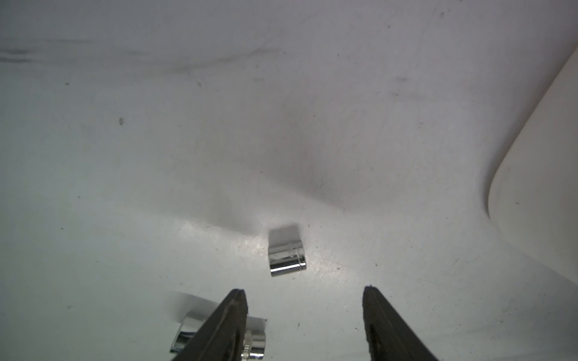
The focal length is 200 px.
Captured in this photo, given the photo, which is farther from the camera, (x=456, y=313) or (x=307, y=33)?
(x=456, y=313)

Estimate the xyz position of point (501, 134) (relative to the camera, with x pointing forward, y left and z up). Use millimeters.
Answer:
(130, -133, 27)

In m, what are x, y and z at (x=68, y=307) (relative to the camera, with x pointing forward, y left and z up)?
(0.118, 0.133, -0.069)

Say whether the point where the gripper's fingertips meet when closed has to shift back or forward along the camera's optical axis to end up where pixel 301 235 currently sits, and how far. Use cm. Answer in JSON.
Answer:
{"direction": "forward", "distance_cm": 3.4}

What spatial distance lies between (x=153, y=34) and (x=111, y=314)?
0.492 feet

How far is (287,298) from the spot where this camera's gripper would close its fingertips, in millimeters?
53

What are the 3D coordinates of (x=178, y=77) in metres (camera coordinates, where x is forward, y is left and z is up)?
(0.096, 0.056, 0.046)

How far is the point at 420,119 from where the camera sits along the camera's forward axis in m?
0.119

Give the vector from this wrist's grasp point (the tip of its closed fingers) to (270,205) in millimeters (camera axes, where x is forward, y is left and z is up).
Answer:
(25, 15, 36)

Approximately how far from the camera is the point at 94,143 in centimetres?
9.8

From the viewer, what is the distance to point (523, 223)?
116mm

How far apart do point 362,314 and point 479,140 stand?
0.460 feet

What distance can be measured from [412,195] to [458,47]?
8.2 centimetres

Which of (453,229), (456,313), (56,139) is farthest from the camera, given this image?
(456,313)

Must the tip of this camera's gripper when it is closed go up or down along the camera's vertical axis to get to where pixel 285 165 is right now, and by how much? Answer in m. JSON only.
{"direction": "up", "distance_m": 0.058}

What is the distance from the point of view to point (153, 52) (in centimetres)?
9.2

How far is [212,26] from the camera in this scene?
0.093 m

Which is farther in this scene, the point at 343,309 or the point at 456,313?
the point at 456,313

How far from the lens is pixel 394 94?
0.372 ft

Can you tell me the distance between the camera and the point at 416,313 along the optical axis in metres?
0.164

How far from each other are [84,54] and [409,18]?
0.154 m

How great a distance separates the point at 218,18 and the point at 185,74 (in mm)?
28

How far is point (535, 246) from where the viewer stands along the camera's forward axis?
114 millimetres

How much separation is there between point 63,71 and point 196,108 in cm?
5.5

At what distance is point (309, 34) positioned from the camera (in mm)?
100

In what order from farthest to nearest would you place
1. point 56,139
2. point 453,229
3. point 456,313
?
point 456,313, point 453,229, point 56,139

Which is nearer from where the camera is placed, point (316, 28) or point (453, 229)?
point (316, 28)
